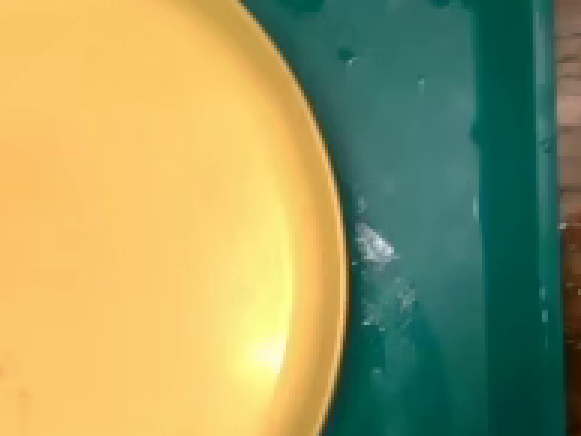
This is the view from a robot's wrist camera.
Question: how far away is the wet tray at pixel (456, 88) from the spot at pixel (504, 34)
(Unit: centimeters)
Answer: 1.6 centimeters

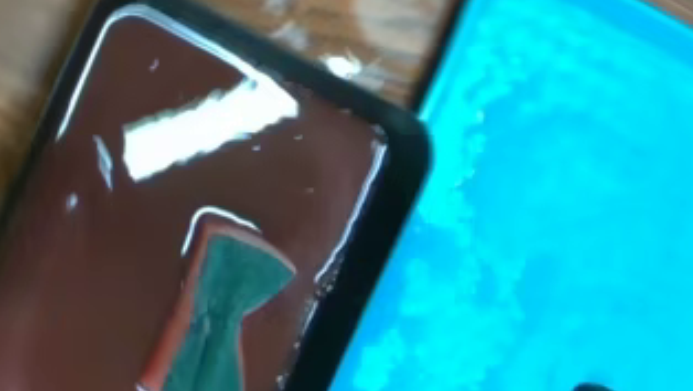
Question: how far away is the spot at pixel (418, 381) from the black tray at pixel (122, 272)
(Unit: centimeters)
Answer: 18.5 centimeters

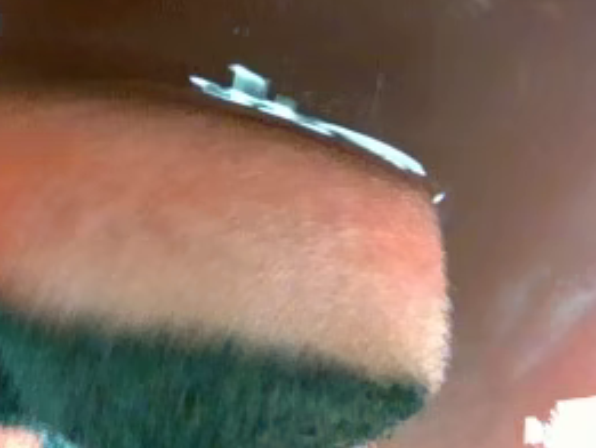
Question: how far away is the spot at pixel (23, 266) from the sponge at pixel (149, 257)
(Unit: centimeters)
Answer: 1.5 centimeters

